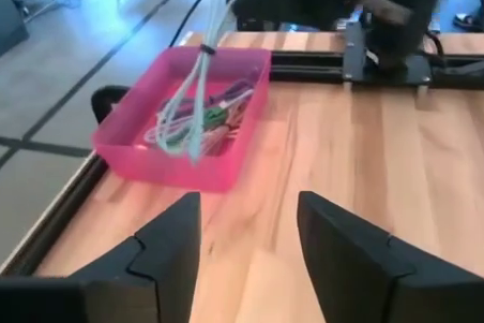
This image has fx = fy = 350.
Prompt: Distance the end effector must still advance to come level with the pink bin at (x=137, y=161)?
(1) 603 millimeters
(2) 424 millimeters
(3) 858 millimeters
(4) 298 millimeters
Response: 4

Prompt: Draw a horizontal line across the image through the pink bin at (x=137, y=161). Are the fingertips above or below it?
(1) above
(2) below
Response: 2

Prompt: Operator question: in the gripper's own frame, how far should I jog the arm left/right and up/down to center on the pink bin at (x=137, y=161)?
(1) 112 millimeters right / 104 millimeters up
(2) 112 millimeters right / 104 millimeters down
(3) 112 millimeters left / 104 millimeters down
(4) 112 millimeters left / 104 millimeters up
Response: 3

